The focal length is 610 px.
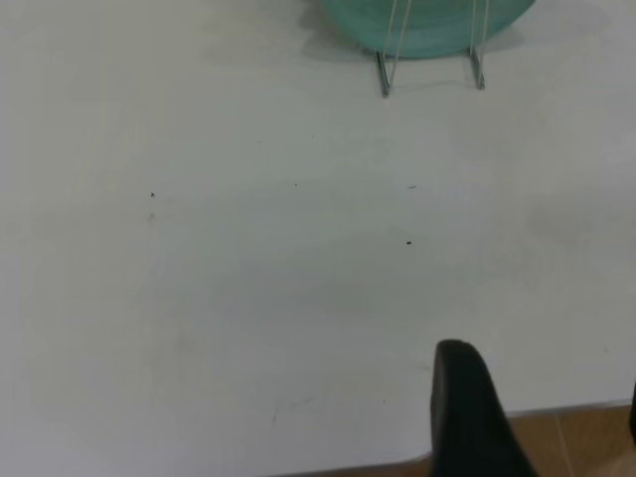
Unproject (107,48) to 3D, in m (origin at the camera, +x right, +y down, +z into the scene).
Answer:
(-0.202, -0.184, 0.572)

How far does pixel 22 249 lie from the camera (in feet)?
1.572

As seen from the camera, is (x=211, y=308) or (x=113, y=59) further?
(x=113, y=59)

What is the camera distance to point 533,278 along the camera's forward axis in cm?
45.0

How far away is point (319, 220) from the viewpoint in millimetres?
481

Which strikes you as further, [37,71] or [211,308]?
[37,71]

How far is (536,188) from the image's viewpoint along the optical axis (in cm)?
48.6

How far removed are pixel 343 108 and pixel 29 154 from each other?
0.885 ft

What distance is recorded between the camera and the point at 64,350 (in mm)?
440

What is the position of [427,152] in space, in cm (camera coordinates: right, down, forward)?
(8.6, -7.8, 50.6)

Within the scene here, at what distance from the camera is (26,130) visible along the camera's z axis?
532 millimetres

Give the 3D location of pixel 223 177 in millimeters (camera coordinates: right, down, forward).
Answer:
(-84, -57, 503)

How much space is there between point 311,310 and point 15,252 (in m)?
0.237

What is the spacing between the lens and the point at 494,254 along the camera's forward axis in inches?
18.13

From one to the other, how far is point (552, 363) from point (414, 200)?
15.8 cm

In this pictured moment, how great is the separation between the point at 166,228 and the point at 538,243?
287 mm

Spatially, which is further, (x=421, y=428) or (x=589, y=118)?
(x=589, y=118)

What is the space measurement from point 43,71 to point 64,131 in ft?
0.254

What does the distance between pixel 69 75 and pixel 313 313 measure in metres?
0.325

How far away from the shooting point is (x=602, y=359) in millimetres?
420

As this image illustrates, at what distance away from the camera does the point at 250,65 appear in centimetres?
55.7
